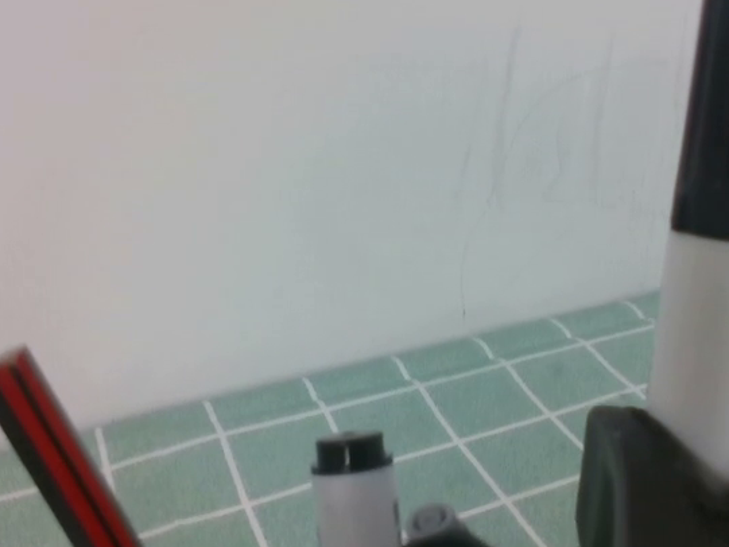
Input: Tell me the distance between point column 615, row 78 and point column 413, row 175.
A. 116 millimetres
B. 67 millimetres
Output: A
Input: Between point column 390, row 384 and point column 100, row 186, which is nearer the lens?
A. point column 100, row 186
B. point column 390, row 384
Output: A
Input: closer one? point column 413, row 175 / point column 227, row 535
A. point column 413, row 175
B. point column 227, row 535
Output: B
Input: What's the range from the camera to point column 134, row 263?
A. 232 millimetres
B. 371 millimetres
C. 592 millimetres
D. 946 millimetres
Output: B
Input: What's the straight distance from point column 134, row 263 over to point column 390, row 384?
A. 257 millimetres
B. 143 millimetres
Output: B
